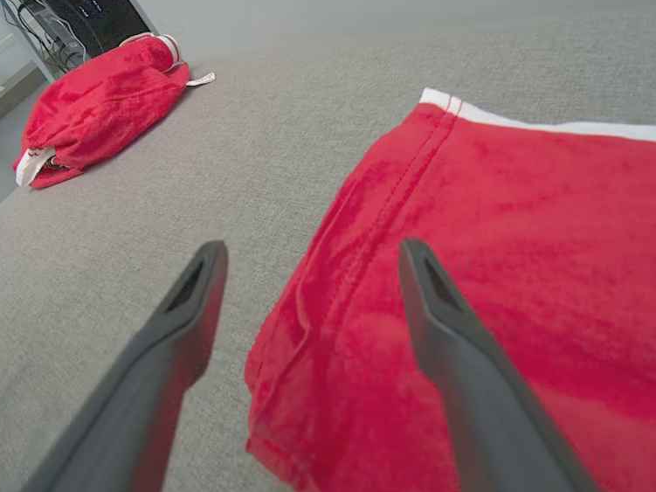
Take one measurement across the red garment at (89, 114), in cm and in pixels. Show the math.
Physical size ≈ 18.8 cm
Opposite edges: (21, 153), (180, 63)
Size in the image = √((180 − 21)² + (153 − 63)²) = 183 px
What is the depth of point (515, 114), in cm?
22.3
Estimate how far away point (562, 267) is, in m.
0.147
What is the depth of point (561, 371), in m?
0.132
